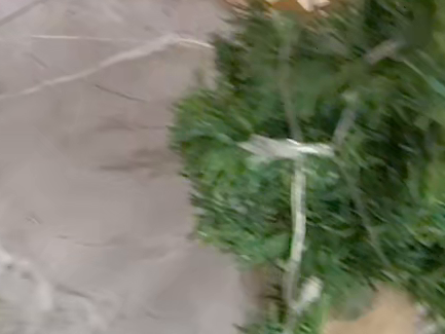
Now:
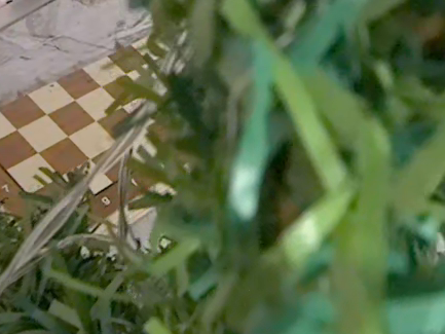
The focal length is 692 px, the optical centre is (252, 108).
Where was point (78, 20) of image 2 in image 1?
out of view
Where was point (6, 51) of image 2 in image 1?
out of view
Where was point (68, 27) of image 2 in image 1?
out of view
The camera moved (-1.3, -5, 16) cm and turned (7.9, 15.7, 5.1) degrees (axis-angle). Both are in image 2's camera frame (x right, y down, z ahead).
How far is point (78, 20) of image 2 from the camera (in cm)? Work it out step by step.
In image 1: out of view, so can't triangulate
Estimated depth ≈ 64.6 cm
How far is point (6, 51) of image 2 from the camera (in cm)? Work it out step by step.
In image 1: out of view, so can't triangulate
Estimated depth ≈ 59.7 cm
